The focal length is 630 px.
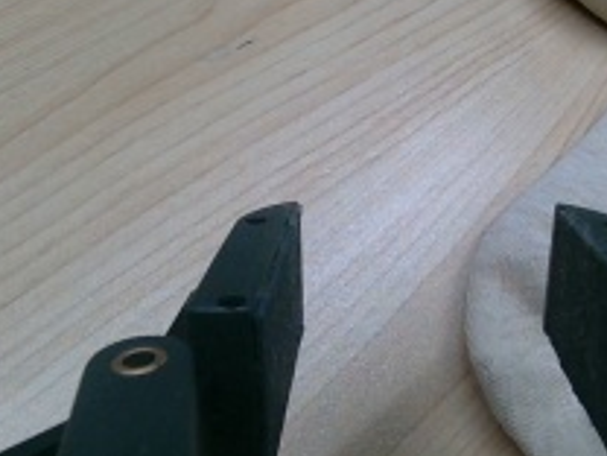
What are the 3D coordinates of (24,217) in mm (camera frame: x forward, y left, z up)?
(164, 69, 3)

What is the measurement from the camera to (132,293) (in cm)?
15.1

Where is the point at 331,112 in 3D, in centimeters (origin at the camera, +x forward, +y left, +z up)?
(18.2, -0.8, 3.3)

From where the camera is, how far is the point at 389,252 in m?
0.15

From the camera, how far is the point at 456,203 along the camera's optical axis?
0.532ft

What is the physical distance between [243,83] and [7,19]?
0.269ft

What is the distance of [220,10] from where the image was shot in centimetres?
20.9

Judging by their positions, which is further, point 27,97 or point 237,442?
point 27,97

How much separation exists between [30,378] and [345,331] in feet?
0.22

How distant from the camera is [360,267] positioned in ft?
0.50

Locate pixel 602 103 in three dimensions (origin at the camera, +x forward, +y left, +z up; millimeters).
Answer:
(181, -90, 37)

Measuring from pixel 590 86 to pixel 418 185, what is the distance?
0.07 metres

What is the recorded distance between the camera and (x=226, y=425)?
7.8 cm

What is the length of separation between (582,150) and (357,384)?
0.293ft

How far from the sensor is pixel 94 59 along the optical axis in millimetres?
197

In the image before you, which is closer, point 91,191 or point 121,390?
point 121,390

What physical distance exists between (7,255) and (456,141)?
0.390 ft

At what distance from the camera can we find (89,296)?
0.15m

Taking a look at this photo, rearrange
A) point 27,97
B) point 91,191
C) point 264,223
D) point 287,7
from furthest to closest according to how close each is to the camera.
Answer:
point 287,7 → point 27,97 → point 91,191 → point 264,223

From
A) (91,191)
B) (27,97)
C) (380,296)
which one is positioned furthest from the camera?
(27,97)

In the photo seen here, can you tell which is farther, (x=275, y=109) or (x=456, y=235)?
(x=275, y=109)

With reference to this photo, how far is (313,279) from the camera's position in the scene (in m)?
0.15

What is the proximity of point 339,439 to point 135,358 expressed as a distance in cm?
7.1
